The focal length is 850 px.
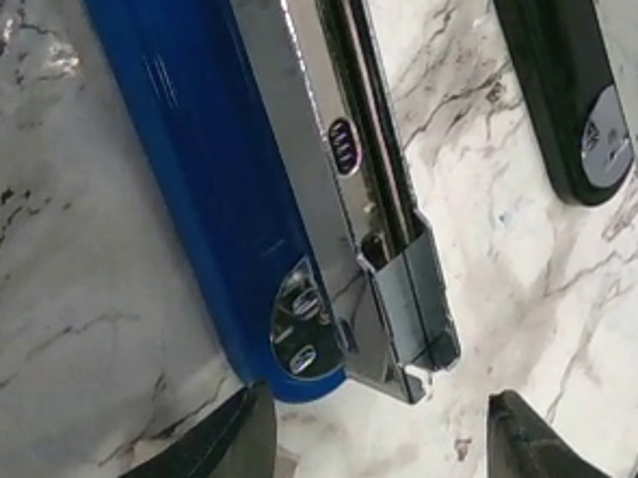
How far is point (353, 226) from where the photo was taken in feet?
0.457

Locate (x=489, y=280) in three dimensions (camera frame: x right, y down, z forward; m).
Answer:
(0.045, 0.011, 0.219)

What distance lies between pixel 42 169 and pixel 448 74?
94 millimetres

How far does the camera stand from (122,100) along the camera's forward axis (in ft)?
0.461

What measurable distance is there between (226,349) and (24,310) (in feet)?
0.130

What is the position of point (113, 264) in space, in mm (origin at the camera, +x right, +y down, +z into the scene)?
(-34, 5, 146)

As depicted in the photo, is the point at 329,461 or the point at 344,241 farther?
the point at 329,461

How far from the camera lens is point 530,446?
0.106 m

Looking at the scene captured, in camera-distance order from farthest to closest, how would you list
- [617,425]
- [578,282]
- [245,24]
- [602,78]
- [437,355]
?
1. [617,425]
2. [578,282]
3. [602,78]
4. [437,355]
5. [245,24]

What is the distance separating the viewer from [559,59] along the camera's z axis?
20.3 centimetres

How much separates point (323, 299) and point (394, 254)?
0.018 metres

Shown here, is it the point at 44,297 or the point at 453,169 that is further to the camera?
the point at 453,169

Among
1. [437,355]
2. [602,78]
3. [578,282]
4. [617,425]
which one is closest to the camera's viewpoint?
[437,355]

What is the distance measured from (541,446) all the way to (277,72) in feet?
0.217

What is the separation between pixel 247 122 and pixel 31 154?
3.3cm

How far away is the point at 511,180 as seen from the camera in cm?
21.6

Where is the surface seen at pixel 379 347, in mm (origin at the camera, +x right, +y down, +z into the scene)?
(11, 20, 152)

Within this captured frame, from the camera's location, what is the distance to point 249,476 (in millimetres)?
119

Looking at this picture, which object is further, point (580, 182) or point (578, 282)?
point (578, 282)

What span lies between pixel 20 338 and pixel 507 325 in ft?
0.442

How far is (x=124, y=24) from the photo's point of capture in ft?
0.429

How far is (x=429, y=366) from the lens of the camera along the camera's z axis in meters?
0.158

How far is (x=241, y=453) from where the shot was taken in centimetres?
11.5
